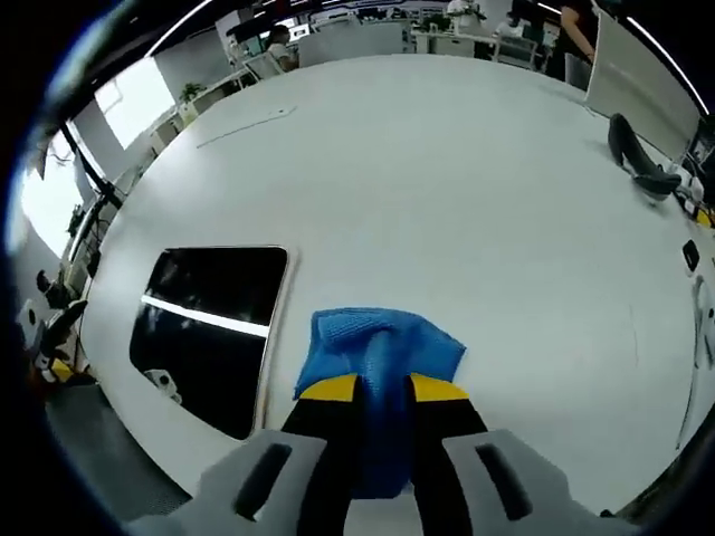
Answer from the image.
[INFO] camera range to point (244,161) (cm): 29.1
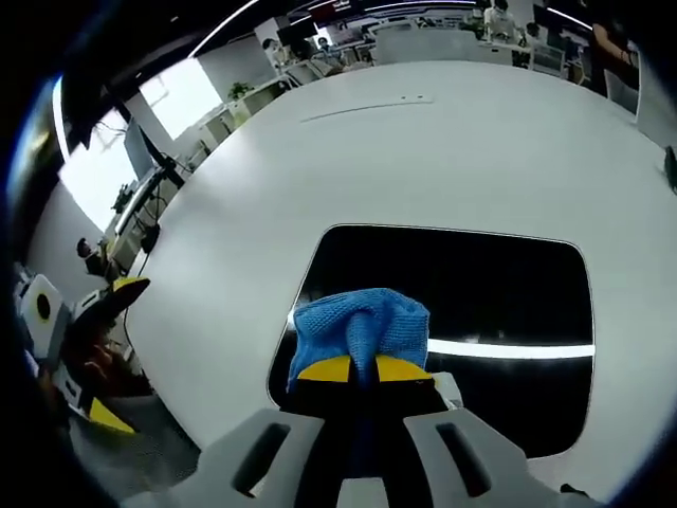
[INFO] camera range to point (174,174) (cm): 65.7
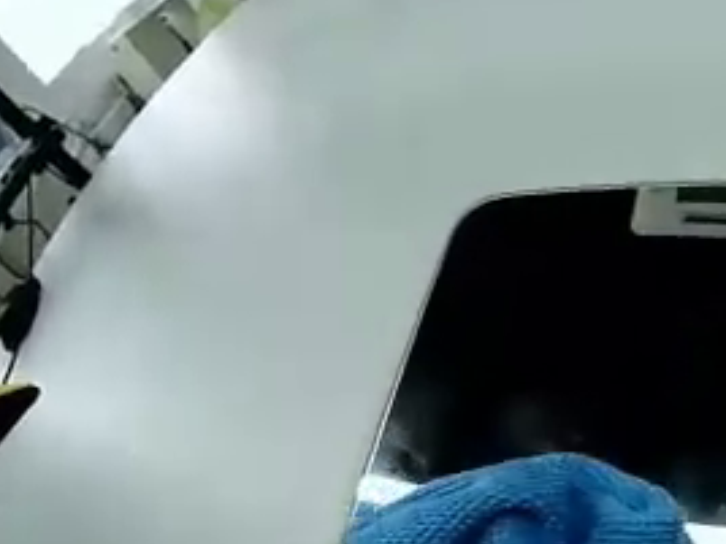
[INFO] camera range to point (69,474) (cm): 29.8
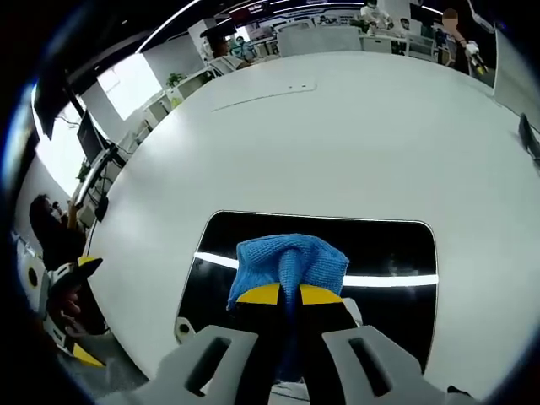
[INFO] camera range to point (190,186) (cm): 25.1
